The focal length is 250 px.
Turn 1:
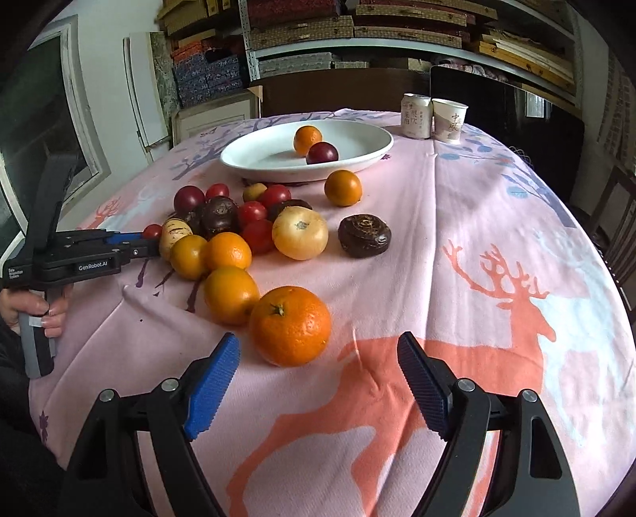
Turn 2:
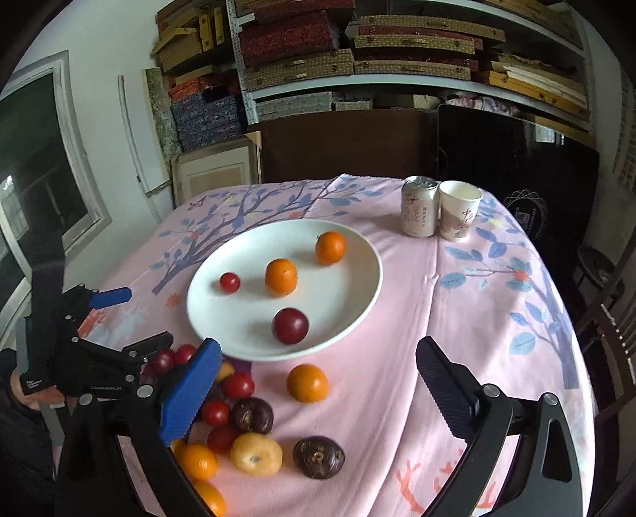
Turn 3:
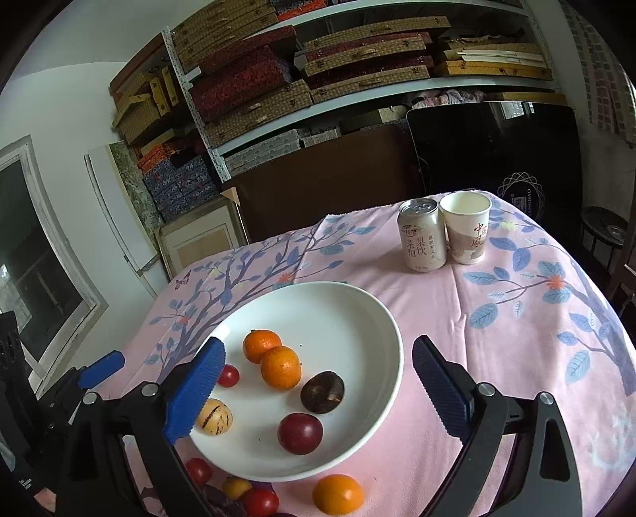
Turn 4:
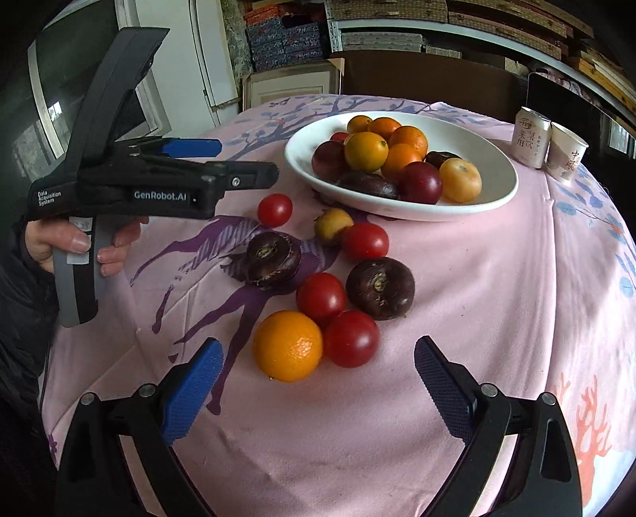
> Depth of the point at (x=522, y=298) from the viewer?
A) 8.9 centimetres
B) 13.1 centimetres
B) 13.1 centimetres
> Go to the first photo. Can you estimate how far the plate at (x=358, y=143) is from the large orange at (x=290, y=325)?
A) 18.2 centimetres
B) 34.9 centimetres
B) 34.9 centimetres
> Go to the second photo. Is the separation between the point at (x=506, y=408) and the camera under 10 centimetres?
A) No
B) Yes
B) Yes
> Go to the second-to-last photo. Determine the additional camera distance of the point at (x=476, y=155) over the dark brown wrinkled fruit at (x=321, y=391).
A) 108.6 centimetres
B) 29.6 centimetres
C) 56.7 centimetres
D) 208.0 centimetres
C) 56.7 centimetres
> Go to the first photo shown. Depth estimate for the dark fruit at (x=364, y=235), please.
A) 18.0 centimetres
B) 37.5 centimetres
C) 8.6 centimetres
A) 18.0 centimetres
